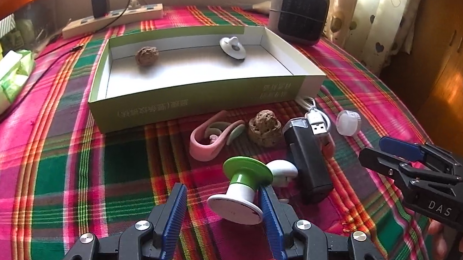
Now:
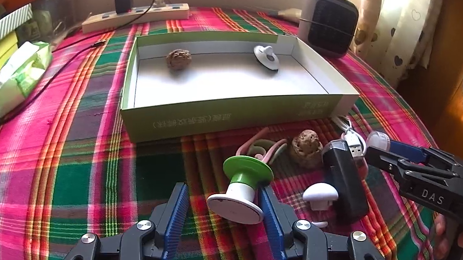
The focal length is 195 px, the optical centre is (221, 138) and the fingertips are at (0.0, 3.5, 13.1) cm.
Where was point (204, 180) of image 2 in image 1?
[165, 162]
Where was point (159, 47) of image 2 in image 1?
[131, 47]
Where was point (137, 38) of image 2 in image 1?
[109, 39]
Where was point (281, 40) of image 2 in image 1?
[249, 31]
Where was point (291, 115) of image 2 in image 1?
[253, 98]
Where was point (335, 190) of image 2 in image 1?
[294, 167]
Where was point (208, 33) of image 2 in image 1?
[177, 29]
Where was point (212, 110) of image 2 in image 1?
[170, 97]
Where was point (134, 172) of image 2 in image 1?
[103, 159]
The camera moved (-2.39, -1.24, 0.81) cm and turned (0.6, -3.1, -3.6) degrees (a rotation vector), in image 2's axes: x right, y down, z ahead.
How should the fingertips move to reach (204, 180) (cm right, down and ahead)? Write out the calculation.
In image 1: (165, 162)
Lens distortion: too large to triangulate
Depth ≈ 13.6 cm
Right of the camera = (x - centre x) × depth / focal length = (204 - 221) × 13.6 / 195 = -1.2 cm
Down from the camera = (y - centre y) × depth / focal length = (180 - 138) × 13.6 / 195 = 2.9 cm
Offset = (right, down, depth) - fingertips = (-1.2, 2.9, 13.6) - (0.0, 3.5, 13.1) = (-1.2, -0.6, 0.5) cm
Is that point where the fingertips would close? maybe
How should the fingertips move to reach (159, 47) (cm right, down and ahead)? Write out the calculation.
In image 1: (131, 47)
Lens distortion: too large to triangulate
Depth ≈ 22.6 cm
Right of the camera ≈ -8.0 cm
Down from the camera ≈ -11.8 cm
Offset = (right, down, depth) - fingertips = (-8.0, -11.8, 22.6) - (0.0, 3.5, 13.1) = (-8.0, -15.3, 9.5) cm
Is that point where the fingertips would close? no
